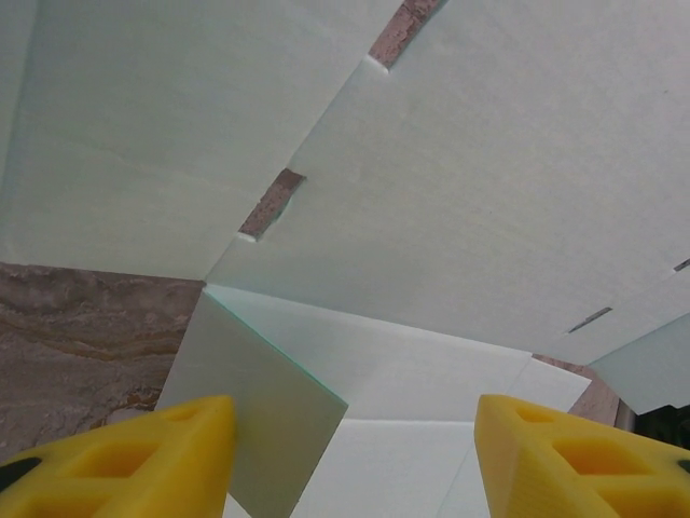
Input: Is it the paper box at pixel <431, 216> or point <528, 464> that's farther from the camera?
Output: paper box at pixel <431, 216>
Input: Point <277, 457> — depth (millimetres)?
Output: 87
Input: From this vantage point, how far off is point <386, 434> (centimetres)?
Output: 15.8
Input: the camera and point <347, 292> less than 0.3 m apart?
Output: Yes
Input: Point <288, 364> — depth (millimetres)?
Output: 87
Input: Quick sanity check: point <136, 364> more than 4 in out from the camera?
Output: Yes
